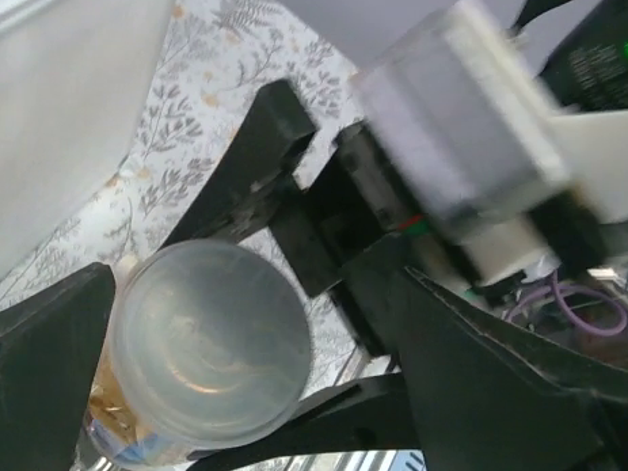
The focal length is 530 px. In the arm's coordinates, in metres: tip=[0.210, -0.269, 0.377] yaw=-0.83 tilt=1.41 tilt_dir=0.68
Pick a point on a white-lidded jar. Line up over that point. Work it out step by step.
White-lidded jar: at (205, 364)
Where the gripper would land: (215, 305)
Gap right in the image ~ -0.002 m
Gap up in the image ~ -0.020 m
Image right, in the arm's axes = (cos(yaw), sin(yaw)) = (cos(-0.83), sin(-0.83)) = (0.675, -0.738)
Image up, in the arm's axes = (-sin(yaw), cos(yaw)) = (0.738, 0.675)
Move = gap right * image right + gap up * image up = -0.002 * (0.675, -0.738) + (-0.020) * (0.738, 0.675) = (-0.016, -0.012) m
Target = tip + move = (0.210, -0.269) + (-0.016, -0.012) = (0.194, -0.281) m
Length of the move = sqrt((-0.016)**2 + (-0.012)**2) = 0.02000 m
Lined up before moving (within 0.02 m)? 0.02000 >= 0.02, so no
